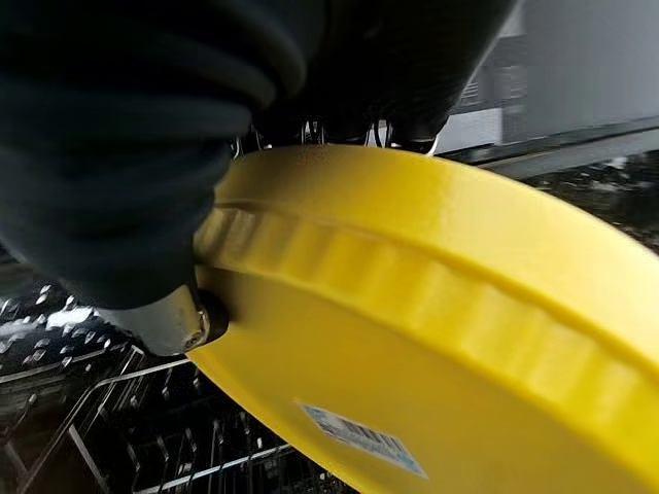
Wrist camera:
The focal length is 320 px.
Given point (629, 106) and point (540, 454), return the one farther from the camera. point (629, 106)
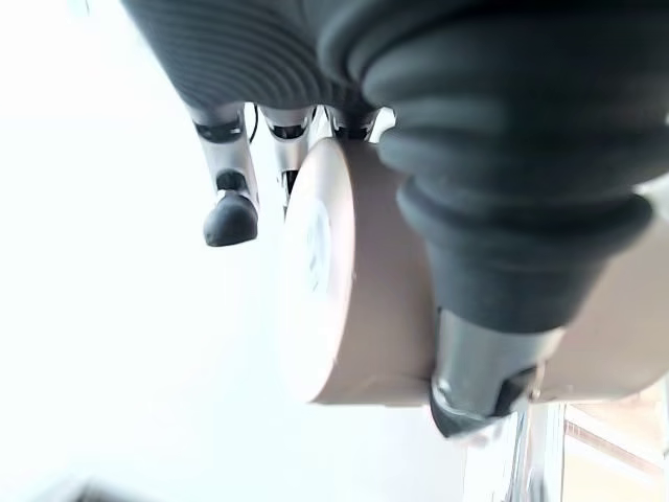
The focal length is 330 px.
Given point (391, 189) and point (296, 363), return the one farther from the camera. point (296, 363)
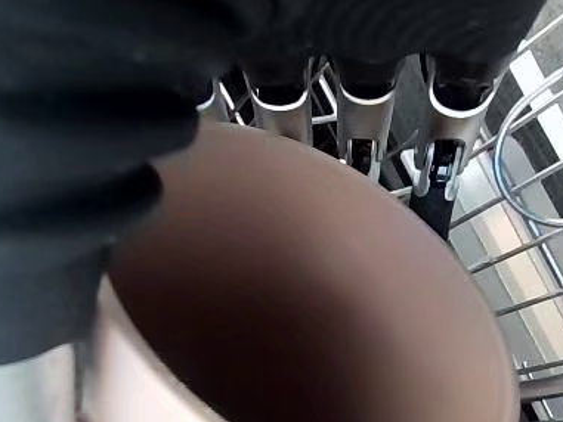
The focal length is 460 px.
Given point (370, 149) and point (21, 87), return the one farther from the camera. point (370, 149)
